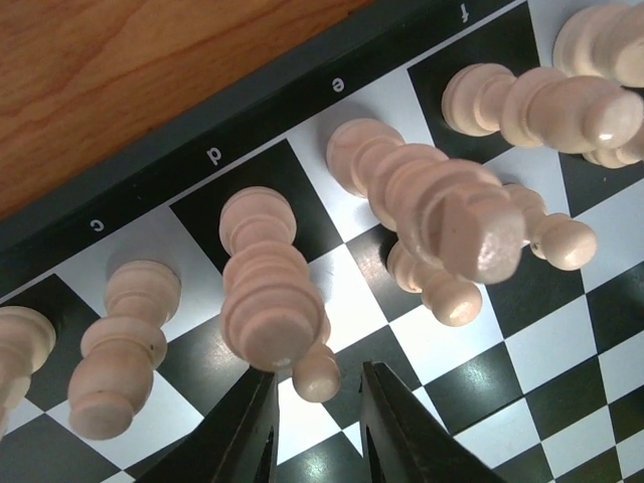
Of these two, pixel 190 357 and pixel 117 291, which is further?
pixel 190 357

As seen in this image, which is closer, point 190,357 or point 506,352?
point 190,357

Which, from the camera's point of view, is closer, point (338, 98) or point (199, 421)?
point (338, 98)

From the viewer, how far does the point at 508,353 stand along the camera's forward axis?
0.446 ft

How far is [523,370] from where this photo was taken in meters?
0.141

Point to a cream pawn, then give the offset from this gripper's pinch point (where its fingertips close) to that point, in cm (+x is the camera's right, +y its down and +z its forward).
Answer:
(319, 373), offset (0.0, -0.9, -1.9)

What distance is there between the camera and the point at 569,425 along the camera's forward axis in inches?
6.36

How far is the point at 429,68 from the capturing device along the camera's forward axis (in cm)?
9.0

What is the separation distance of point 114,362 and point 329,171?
6.0 cm

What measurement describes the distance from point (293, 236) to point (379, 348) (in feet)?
0.176

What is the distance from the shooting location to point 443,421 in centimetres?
14.3

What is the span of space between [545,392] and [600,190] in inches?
3.17

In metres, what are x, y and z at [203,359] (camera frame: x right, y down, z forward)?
(-0.032, 0.033, 0.111)

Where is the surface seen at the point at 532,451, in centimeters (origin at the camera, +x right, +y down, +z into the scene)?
(9.0, 8.7, 16.3)

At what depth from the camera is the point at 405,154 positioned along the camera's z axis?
0.065 meters

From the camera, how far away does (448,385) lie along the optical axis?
0.136 meters

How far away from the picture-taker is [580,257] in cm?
8.7

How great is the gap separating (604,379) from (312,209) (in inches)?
5.58
